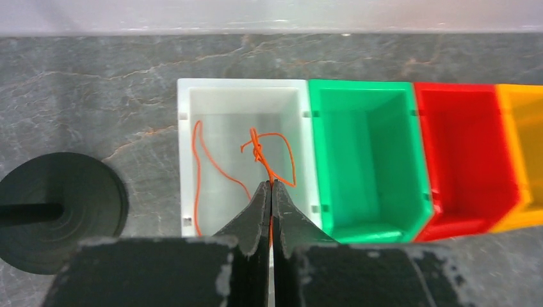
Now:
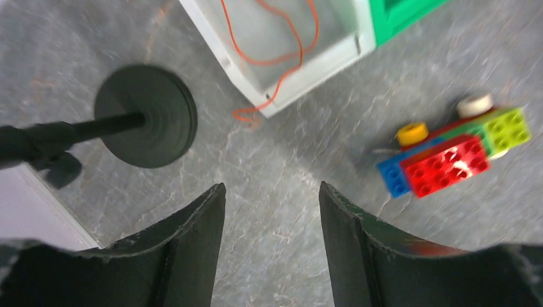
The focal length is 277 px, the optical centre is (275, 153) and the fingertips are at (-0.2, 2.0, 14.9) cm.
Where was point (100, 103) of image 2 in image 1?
[23, 173]
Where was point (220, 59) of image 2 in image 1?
[184, 217]
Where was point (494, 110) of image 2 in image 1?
out of view
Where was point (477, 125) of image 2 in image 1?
out of view
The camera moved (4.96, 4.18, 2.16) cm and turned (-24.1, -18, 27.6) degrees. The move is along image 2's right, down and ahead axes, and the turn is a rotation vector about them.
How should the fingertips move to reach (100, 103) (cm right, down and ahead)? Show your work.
Same point in image 1: (23, 173)
Lens distortion: small
With the camera's turn undone = (23, 173) rotated by (24.1, 18, -27.6) degrees = (155, 141)
Parallax in x = 155 − 100 = 55 px
Pixels from centre = 155 − 275 = -120 px
Depth = (focal length × move right − pixels from centre × move ahead) ÷ parallax = (277 × 4.96 − (-120) × 2.16) ÷ 55 = (1373.92 − (-259.2)) ÷ 55 = 1633.12 ÷ 55 = 29.7 cm
Right of the camera ≈ -19.0 cm
Down from the camera ≈ -5.5 cm
Offset = (right, down, depth) − fingertips = (-19.0, -5.5, 29.7) − (-0.2, 2.0, 14.9) = (-18.8, -7.5, 14.8) cm
Between the fingers? no
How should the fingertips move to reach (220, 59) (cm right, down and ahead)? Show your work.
Same point in image 1: (184, 217)
Lens distortion: small
With the camera's turn undone = (184, 217) rotated by (24.1, 18, -27.6) degrees = (283, 115)
Parallax in x = 283 − 220 = 63 px
Pixels from centre = 283 − 275 = 8 px
Depth = (focal length × move right − pixels from centre × move ahead) ÷ parallax = (277 × 4.96 − 8 × 2.16) ÷ 63 = (1373.92 − 17.28) ÷ 63 = 1356.64 ÷ 63 = 21.5 cm
Right of the camera = (x − centre x) × depth ÷ focal length = (220 − 275) × 21.5 ÷ 277 = -4.3 cm
Down from the camera = (y − centre y) × depth ÷ focal length = (59 − 153) × 21.5 ÷ 277 = -7.3 cm
Offset = (right, down, depth) − fingertips = (-4.3, -7.3, 21.5) − (-0.2, 2.0, 14.9) = (-4.1, -9.3, 6.6) cm
Between the fingers? no
